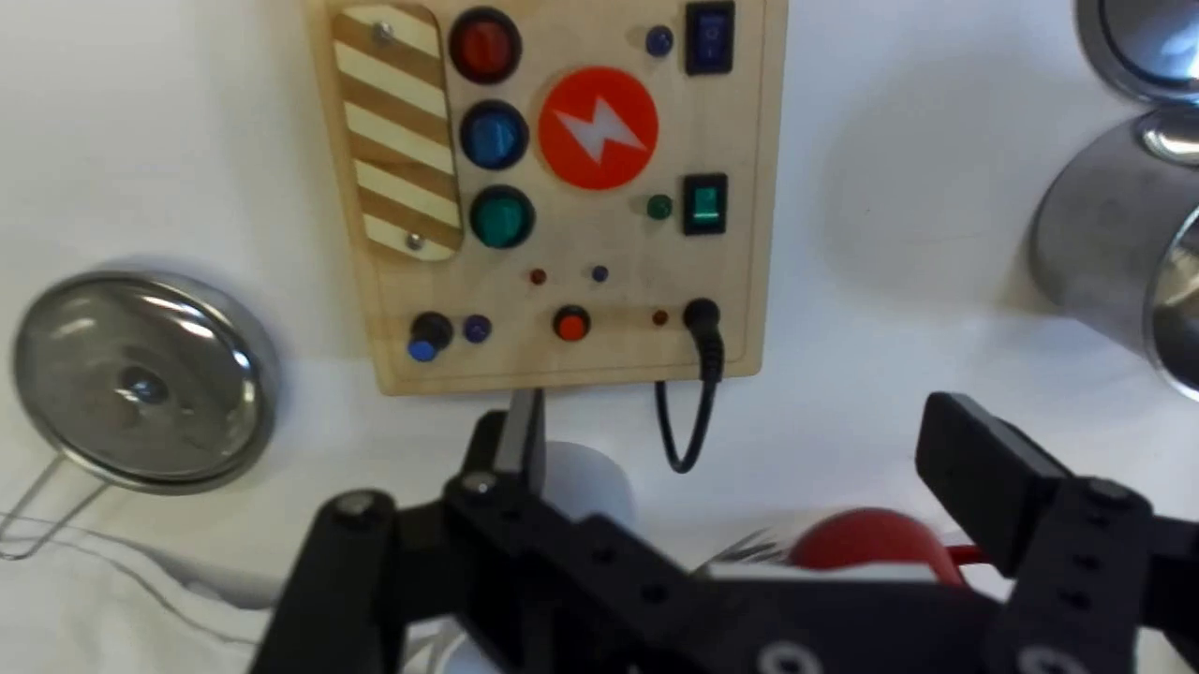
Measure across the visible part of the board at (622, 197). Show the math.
Real size ≈ 14.7 cm
Endpoints: (341, 197), (775, 197)
Size in pixels = 775 - 341 = 434 px
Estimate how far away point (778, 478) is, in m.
0.323
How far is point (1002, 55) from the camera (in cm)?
24.8
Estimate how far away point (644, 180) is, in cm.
23.2
